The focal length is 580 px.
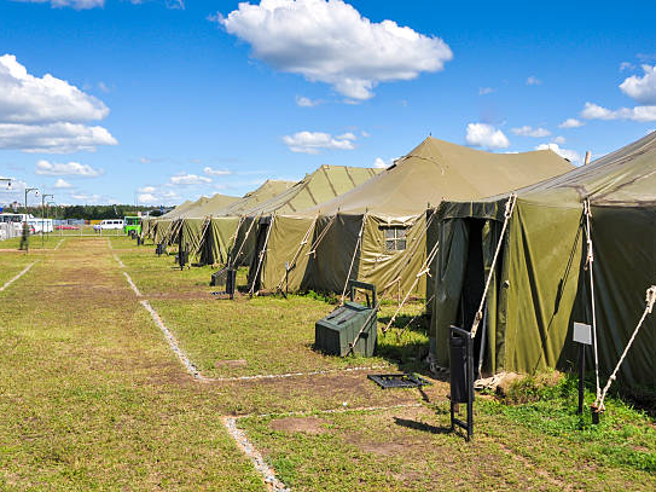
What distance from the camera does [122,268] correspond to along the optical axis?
27.1 m

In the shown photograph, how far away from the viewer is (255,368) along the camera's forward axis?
9.22 metres

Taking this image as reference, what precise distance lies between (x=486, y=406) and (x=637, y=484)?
2.18m

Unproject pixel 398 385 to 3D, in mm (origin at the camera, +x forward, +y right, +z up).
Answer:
(8151, 978, -1941)

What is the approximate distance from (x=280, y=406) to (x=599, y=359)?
4.26 meters

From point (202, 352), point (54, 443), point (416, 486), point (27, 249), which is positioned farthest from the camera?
point (27, 249)

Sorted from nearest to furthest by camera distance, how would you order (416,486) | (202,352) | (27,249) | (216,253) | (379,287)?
(416,486)
(202,352)
(379,287)
(216,253)
(27,249)

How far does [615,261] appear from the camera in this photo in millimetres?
7705

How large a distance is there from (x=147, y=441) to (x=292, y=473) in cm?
177

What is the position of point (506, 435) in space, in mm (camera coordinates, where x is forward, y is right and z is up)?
(6261, 1911, -2028)

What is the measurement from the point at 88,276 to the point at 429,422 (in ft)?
66.4

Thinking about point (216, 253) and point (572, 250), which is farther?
point (216, 253)

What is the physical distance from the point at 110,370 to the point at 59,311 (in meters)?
6.63

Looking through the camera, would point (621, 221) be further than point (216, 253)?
No

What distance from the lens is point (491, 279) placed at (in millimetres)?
7966

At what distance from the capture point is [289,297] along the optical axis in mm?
17232

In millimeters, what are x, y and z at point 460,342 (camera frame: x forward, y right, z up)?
(6139, 1394, -1015)

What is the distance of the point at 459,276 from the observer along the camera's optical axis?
8661 millimetres

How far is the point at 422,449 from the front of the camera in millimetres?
5975

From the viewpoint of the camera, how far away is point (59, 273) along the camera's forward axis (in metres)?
24.6

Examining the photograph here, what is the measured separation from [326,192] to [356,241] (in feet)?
28.6

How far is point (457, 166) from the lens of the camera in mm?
17964
